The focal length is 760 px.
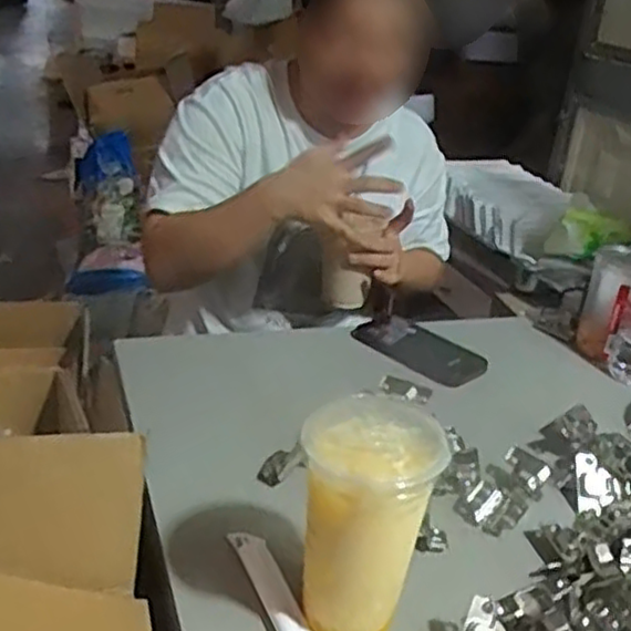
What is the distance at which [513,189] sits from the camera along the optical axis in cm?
143.6

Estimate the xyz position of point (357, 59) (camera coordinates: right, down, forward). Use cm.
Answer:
(5.3, -32.0, 94.6)

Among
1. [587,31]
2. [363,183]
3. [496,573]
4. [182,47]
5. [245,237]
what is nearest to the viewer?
[496,573]

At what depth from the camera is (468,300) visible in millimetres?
1558

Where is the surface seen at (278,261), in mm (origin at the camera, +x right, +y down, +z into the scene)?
(-50, -76, 1083)

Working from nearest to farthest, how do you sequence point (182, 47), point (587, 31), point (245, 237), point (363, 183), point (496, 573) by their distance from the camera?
point (496, 573) → point (363, 183) → point (245, 237) → point (587, 31) → point (182, 47)

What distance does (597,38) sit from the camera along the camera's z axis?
1.418 metres

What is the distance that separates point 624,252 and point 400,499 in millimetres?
589

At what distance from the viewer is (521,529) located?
0.628 m

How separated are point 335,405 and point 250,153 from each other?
0.606m

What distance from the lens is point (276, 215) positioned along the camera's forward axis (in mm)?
934

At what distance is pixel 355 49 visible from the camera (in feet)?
3.062

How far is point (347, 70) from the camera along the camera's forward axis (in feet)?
3.136

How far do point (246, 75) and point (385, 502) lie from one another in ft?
2.325

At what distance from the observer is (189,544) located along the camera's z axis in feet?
1.929

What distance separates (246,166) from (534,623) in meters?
0.711

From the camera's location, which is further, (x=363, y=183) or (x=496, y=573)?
(x=363, y=183)

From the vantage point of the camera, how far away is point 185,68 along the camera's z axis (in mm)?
2429

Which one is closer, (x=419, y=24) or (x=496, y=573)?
(x=496, y=573)

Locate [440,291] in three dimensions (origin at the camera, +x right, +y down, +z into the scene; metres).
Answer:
(0.259, -0.050, 1.556)

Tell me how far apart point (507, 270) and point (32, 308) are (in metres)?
0.861

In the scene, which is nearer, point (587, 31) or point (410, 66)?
point (410, 66)

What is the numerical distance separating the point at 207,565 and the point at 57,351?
1.902 ft
